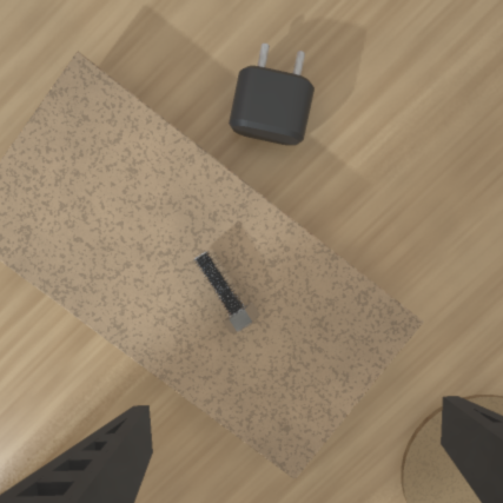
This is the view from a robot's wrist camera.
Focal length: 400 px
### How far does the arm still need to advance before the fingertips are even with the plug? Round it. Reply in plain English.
4 inches ahead.

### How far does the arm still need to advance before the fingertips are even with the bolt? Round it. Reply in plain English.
3 inches ahead.

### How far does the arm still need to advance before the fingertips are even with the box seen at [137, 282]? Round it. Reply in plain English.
4 inches ahead.

